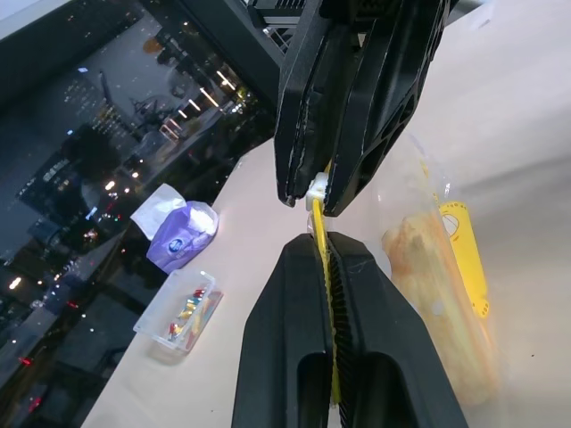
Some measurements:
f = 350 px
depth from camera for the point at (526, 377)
about 17.6 centimeters
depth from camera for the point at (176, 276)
about 58.4 centimeters
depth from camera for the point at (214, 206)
about 73.0 centimeters
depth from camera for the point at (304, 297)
about 6.8 centimeters
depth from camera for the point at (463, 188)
about 28.4 centimeters
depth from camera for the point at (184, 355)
about 41.8 centimeters
